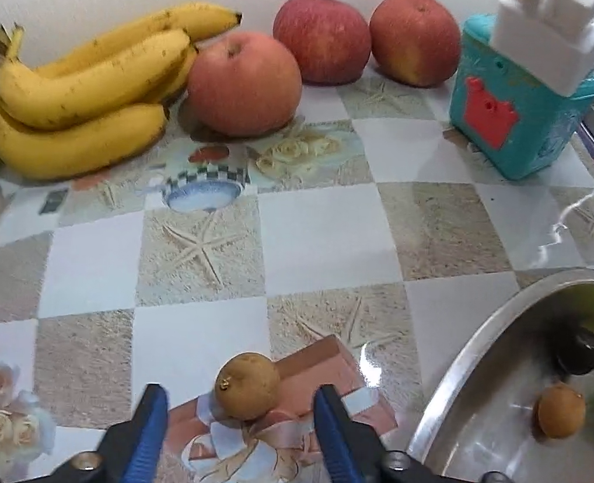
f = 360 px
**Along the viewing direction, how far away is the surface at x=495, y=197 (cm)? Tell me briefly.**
In camera coordinates, the surface at x=495, y=197 has a depth of 19.5 centimetres.

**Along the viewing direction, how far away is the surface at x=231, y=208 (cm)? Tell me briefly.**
In camera coordinates, the surface at x=231, y=208 has a depth of 19.2 centimetres.

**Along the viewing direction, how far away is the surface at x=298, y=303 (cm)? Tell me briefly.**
In camera coordinates, the surface at x=298, y=303 has a depth of 16.2 centimetres.

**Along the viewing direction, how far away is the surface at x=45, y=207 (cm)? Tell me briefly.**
In camera coordinates, the surface at x=45, y=207 has a depth of 20.6 centimetres.

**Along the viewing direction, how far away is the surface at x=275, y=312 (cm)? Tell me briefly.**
In camera coordinates, the surface at x=275, y=312 has a depth of 16.0 centimetres.

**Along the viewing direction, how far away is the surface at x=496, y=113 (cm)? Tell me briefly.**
In camera coordinates, the surface at x=496, y=113 has a depth of 18.3 centimetres.

